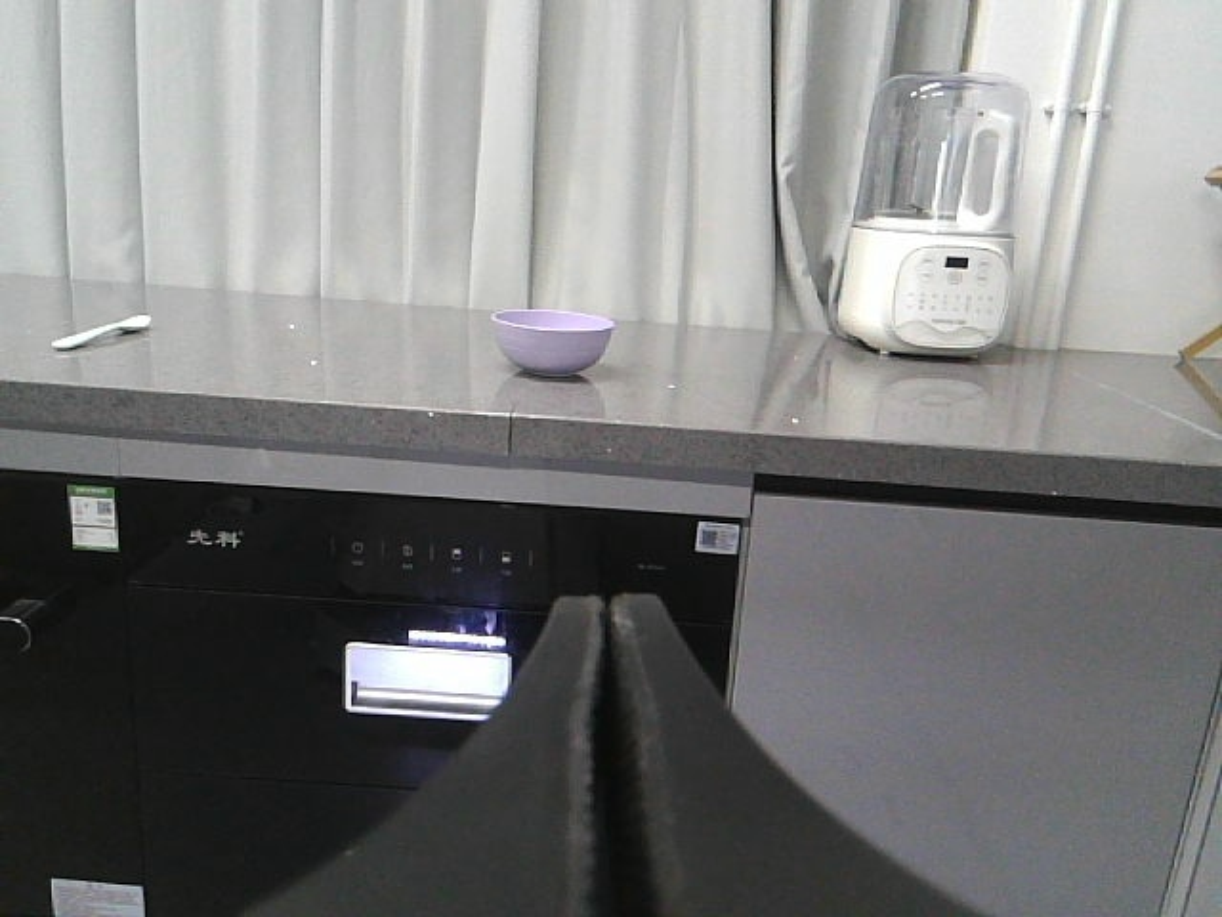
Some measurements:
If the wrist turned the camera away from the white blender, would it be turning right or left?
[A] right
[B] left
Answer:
B
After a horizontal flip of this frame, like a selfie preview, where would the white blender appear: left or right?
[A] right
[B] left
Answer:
B
